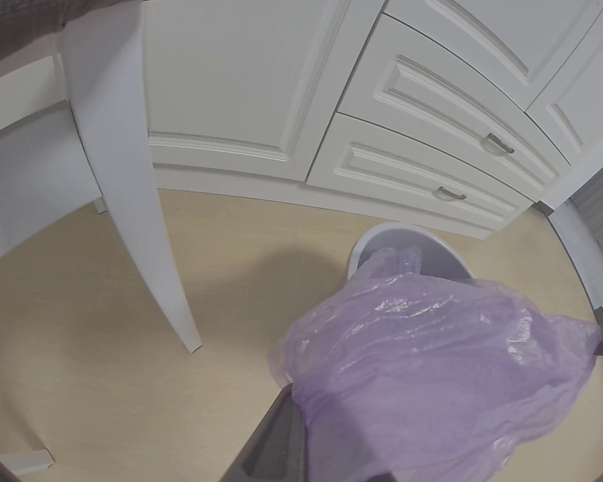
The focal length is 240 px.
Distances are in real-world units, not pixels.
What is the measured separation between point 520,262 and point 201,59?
54.25 inches

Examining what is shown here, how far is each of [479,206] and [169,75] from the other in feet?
2.801

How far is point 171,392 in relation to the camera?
0.301 m

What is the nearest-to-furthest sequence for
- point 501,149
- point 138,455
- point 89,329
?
point 138,455, point 89,329, point 501,149

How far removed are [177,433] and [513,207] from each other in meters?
1.079

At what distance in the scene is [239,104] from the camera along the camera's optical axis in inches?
15.02

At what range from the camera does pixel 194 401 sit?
1.001 ft

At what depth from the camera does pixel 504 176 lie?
0.537 meters

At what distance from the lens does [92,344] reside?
29.6cm

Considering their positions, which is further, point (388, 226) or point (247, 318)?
point (247, 318)

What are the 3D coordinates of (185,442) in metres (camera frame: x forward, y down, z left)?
(0.263, 0.298, 0.178)

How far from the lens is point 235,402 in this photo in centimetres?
32.2

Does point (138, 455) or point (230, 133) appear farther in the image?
point (230, 133)

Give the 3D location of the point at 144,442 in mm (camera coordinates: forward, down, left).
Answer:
(242, 294, 239)

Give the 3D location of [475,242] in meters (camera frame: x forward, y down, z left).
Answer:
(0.812, -0.006, -0.679)

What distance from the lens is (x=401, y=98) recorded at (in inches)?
15.13

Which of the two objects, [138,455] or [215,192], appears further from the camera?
[215,192]

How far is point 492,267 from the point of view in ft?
2.500

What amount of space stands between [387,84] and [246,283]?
44.4cm

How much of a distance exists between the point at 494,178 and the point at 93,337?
3.200ft

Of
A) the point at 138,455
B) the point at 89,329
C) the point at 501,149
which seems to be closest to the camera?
the point at 138,455

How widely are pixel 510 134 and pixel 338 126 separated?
41.8 cm

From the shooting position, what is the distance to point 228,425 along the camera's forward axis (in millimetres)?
298
